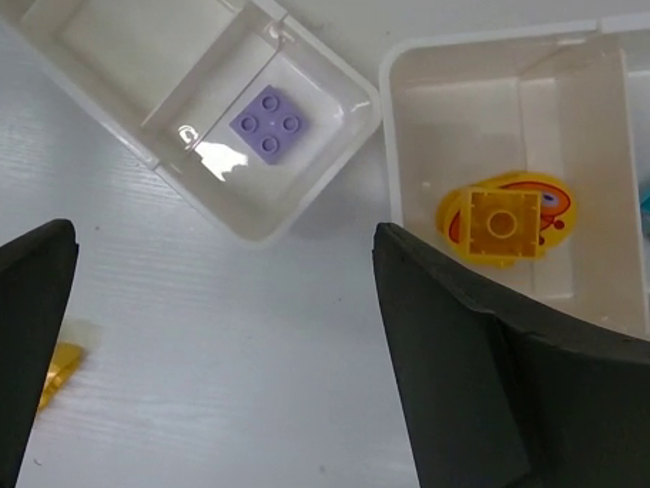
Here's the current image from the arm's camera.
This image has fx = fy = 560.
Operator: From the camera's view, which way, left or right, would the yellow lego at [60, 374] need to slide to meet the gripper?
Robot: Right.
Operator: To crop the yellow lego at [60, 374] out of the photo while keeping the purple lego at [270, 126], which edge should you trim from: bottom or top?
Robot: Bottom.
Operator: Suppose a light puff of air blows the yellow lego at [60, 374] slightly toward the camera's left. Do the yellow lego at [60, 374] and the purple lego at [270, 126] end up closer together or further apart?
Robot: Further apart.
